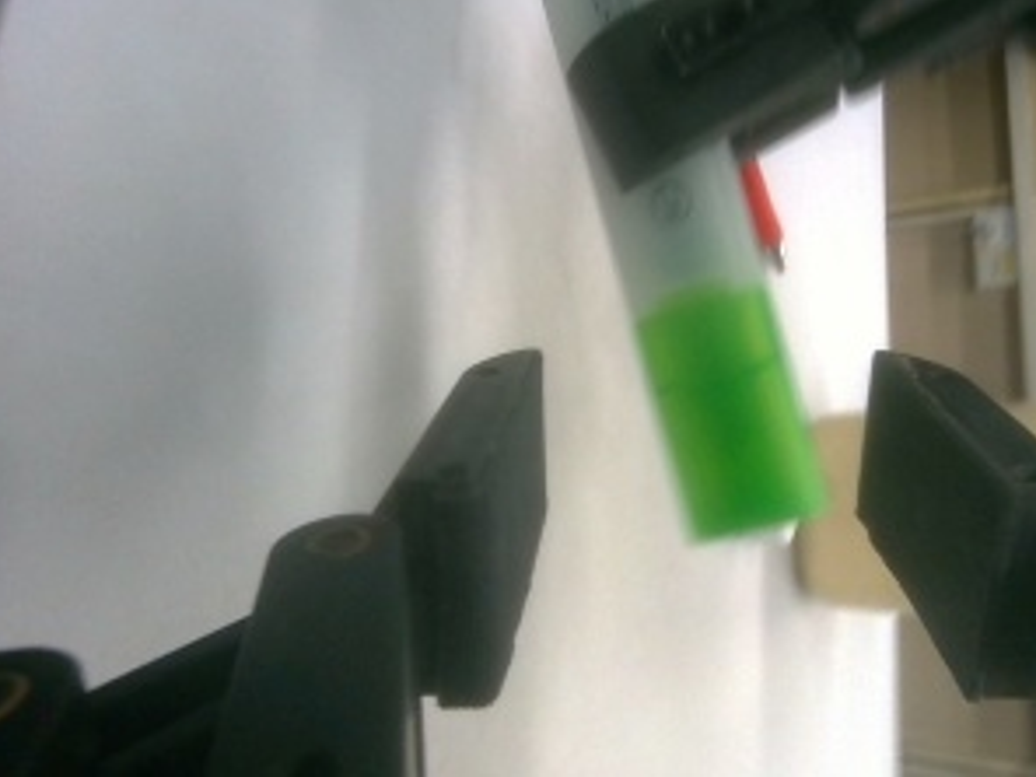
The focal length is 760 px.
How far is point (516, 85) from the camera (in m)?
0.184
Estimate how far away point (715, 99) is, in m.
0.110
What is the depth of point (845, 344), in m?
0.431
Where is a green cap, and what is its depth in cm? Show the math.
Position in the image: (726, 411)
Endpoints: (697, 290), (764, 529)
Size in the image = sqrt((764 - 697)**2 + (529 - 290)**2) = 248 px
Physical size ~ 3.9 cm
Depth = focal length * physical size / size in the image = 760 * 3.9 / 248 = 12.0 cm
